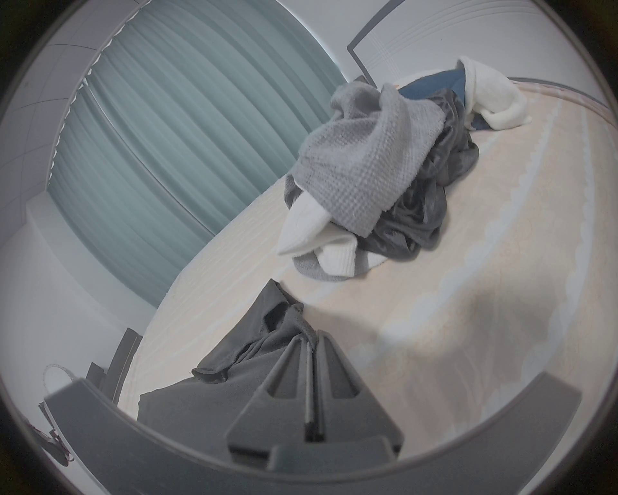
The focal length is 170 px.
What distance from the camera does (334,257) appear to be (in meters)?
0.140

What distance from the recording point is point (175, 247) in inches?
56.18

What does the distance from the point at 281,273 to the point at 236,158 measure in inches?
50.94

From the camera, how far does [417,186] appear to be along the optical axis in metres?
0.110

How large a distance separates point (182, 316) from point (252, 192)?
45.07 inches

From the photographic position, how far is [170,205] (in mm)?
1216

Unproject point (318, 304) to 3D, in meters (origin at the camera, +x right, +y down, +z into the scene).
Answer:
(0.010, 0.054, 0.156)

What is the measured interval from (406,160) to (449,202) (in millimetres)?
89

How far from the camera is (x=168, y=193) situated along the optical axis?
1160 millimetres

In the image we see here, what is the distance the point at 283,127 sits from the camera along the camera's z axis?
3.603ft

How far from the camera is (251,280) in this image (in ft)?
0.894

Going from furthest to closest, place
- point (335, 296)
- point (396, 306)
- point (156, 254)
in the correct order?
point (156, 254) > point (335, 296) > point (396, 306)

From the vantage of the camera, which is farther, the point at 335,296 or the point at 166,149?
the point at 166,149

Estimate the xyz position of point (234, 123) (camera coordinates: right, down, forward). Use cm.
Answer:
(-55.7, -93.0, 101.4)

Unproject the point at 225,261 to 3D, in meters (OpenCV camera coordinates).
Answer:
(-0.244, 0.040, 0.461)

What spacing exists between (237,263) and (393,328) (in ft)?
1.185

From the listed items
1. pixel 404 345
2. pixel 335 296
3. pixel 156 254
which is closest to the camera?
pixel 404 345

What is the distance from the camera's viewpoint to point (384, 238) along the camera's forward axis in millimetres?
116

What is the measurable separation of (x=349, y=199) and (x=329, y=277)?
8.8 cm

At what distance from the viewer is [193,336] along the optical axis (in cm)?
27.1

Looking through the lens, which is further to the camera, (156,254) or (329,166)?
(156,254)

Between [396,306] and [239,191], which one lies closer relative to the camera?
[396,306]

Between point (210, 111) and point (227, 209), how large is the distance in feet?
2.675
